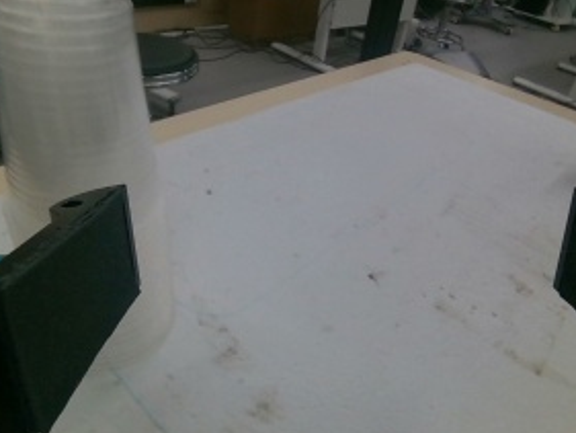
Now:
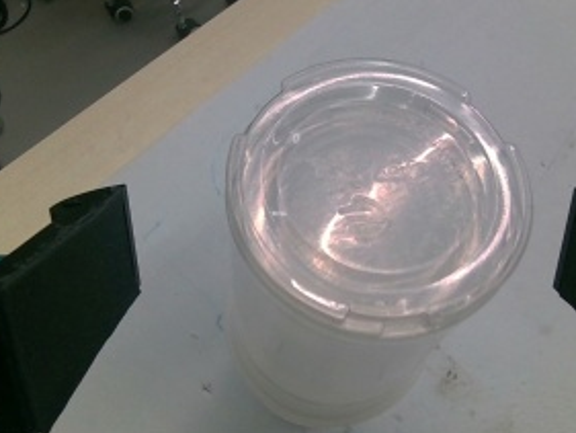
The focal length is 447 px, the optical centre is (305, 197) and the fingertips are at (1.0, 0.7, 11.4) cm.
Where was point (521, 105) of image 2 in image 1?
[348, 191]
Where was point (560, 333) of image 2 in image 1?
[340, 332]
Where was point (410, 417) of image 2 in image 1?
[182, 378]
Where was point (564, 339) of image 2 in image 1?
[343, 337]
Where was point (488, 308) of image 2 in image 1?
[281, 309]
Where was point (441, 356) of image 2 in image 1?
[227, 336]
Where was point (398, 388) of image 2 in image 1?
[177, 355]
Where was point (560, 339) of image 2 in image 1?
[339, 337]
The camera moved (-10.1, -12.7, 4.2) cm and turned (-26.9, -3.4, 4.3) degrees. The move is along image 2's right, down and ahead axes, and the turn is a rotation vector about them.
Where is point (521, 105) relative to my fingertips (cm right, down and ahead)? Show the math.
In image 1: (348, 191)
Lens distortion: small
Without the rotation = (348, 191) rotated by (26.9, 3.4, -4.3) degrees = (374, -43)
Shift in y = -43 - 105 = -148 px
Pixels from centre = -43 - 197 = -240 px
Depth = (focal length · move down - pixels from centre · move ahead) / shift = (447 · (-12.7) - (-240) · 4.2) / (-148) = (-5676.9 - (-1008)) / (-148) = -4668.9 / (-148) = 31.5 cm
Right of the camera = (x - centre x) · depth / focal length = (521 - 305) · 31.5 / 447 = 15.2 cm
Down from the camera = (y - centre y) · depth / focal length = (105 - 197) · 31.5 / 447 = -6.5 cm
Offset = (right, down, depth) - fingertips = (15.2, -6.5, 31.5) - (1.0, 0.7, 11.4) = (14.2, -7.2, 20.1) cm
Between the fingers? no
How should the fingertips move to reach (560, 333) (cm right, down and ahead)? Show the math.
In image 1: (340, 332)
Lens distortion: small
Without the rotation = (340, 332) rotated by (26.9, 3.4, -4.3) degrees = (368, 114)
Shift in y = 114 - 333 = -219 px
Pixels from centre = 114 - 197 = -83 px
Depth = (focal length · move down - pixels from centre · move ahead) / shift = (447 · (-12.7) - (-83) · 4.2) / (-219) = (-5676.9 - (-348.6)) / (-219) = -5328.3 / (-219) = 24.3 cm
Right of the camera ≈ 14.0 cm
Down from the camera ≈ 7.5 cm
Offset = (right, down, depth) - fingertips = (14.0, 7.5, 24.3) - (1.0, 0.7, 11.4) = (13.0, 6.8, 12.9) cm
Between the fingers? no
